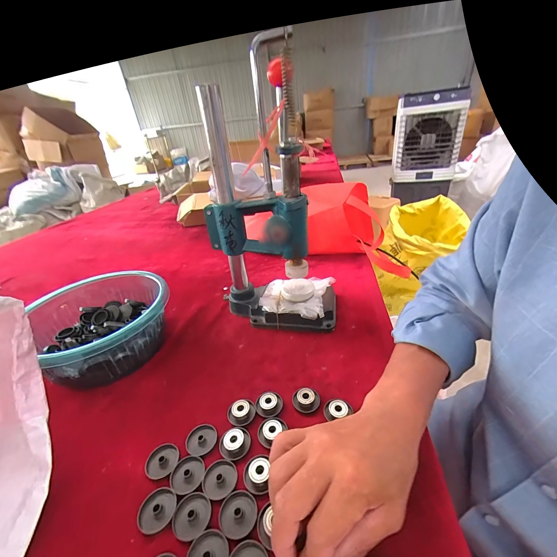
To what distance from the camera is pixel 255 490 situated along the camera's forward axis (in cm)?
24.7

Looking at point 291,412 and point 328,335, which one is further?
point 328,335

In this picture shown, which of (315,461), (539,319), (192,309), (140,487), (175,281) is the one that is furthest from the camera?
(175,281)

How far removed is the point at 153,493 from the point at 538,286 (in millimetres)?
405

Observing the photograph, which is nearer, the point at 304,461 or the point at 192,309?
the point at 304,461

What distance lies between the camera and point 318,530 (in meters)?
0.180

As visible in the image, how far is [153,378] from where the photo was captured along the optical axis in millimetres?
375

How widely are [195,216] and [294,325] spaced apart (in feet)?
2.015

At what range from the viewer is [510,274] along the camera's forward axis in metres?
0.252

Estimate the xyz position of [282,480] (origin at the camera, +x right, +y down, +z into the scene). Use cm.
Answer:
(0.3, 15.9, 20.6)

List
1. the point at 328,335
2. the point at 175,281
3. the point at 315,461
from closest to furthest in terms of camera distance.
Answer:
the point at 315,461, the point at 328,335, the point at 175,281

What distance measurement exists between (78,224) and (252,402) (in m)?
1.171

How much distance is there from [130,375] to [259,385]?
0.190 metres

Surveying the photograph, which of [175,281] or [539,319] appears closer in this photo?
[539,319]

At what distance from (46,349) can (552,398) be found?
0.617 metres

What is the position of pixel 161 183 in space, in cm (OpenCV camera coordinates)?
(-58.8, -47.7, 131.3)

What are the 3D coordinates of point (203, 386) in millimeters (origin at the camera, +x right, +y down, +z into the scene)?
(-103, 148, 359)

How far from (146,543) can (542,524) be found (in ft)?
1.178

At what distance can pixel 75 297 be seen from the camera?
0.457m

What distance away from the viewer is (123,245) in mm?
865

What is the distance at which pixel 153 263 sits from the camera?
27.83 inches

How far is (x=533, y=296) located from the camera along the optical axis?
9.41 inches

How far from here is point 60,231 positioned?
1010mm
